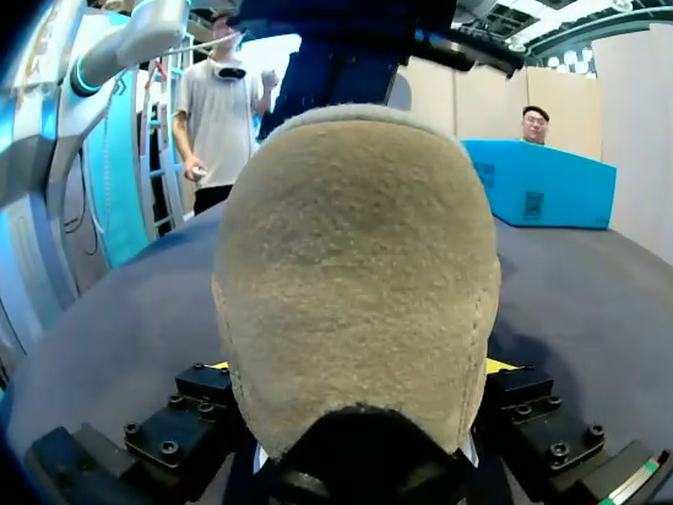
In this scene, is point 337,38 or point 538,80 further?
point 538,80

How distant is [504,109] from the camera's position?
1.716 metres

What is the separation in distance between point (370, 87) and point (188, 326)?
20.4 cm

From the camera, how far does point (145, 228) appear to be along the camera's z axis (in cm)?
131.4

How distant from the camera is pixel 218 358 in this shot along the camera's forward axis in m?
0.147

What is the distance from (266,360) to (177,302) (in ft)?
0.700

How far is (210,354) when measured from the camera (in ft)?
0.494

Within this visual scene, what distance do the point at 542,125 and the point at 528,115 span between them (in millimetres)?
99

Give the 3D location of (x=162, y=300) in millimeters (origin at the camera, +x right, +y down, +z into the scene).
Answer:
(-178, 47, 216)

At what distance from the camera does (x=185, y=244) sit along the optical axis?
0.370 meters

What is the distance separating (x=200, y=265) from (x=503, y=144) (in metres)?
0.493

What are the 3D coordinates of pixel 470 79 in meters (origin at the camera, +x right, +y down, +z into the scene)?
(1.107, -1.539, 1.653)

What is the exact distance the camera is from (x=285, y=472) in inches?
1.79

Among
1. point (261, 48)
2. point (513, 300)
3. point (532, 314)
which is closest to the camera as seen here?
point (532, 314)

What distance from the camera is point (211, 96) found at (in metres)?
0.897

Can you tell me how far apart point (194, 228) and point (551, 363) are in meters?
0.552

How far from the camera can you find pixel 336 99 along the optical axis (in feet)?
0.277

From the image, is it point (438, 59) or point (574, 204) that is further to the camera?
point (574, 204)

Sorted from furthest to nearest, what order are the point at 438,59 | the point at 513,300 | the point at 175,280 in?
1. the point at 175,280
2. the point at 513,300
3. the point at 438,59

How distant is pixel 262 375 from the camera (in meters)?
0.055

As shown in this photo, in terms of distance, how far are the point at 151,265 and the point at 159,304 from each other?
0.452ft

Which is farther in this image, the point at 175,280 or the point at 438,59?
the point at 175,280

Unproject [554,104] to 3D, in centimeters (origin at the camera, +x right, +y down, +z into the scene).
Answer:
(200.3, -145.4, 147.5)
